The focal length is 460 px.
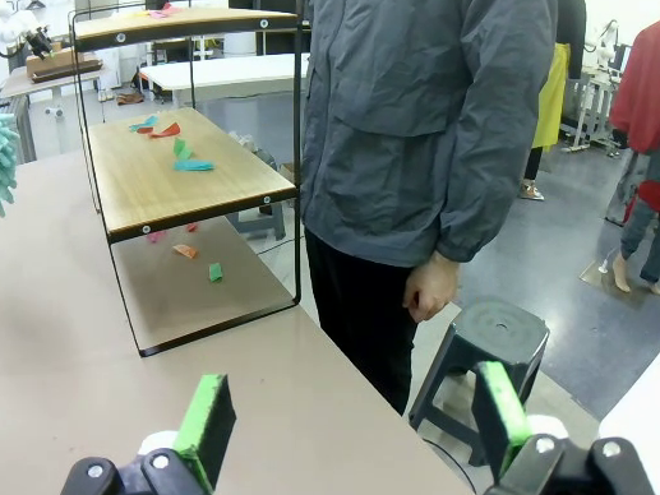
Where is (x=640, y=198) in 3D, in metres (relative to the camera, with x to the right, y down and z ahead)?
(1.532, -0.246, 1.906)

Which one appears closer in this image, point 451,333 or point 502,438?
point 502,438

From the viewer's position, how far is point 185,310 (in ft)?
1.833

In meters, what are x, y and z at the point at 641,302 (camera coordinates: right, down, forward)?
(1.613, 0.285, 1.993)

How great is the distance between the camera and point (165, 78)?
1.814m

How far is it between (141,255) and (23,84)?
1.928 metres

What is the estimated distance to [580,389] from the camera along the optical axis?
1.532 meters

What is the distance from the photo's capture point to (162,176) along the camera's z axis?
50.7 cm

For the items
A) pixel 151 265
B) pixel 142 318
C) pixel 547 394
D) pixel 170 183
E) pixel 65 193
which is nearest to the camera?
pixel 170 183

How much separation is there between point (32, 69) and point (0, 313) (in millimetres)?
2077

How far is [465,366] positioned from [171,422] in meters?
0.983

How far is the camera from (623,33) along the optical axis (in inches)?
167.11

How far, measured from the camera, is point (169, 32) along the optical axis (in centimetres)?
34.0

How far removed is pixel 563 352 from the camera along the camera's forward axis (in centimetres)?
170.6

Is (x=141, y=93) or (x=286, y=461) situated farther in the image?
(x=141, y=93)

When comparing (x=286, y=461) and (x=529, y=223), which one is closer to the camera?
(x=286, y=461)

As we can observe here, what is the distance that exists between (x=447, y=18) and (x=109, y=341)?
57.2 cm

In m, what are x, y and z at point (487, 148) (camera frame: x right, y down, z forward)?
(0.193, -0.122, 0.537)

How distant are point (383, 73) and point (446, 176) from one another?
0.164 metres

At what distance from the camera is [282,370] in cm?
48.4

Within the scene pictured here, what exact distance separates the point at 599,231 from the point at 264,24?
2.895 metres

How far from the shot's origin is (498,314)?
4.151ft

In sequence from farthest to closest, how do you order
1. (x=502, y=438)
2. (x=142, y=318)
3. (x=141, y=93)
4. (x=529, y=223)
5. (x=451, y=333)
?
(x=141, y=93) → (x=529, y=223) → (x=451, y=333) → (x=142, y=318) → (x=502, y=438)
